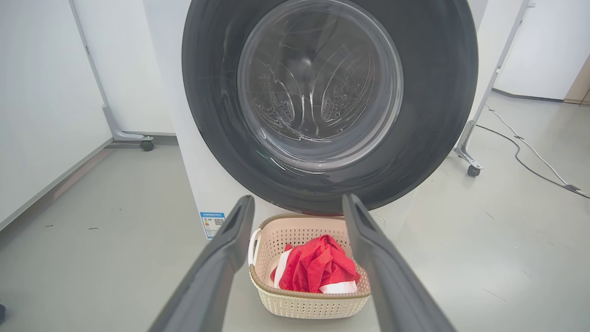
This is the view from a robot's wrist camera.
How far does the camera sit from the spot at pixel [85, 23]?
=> 82.9 cm
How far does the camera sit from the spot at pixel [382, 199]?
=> 42.4 cm
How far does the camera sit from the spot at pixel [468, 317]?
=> 49.5 cm
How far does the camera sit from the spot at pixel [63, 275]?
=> 53.0 cm
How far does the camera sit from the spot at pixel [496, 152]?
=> 126.2 cm
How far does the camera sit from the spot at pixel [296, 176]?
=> 48.6 cm
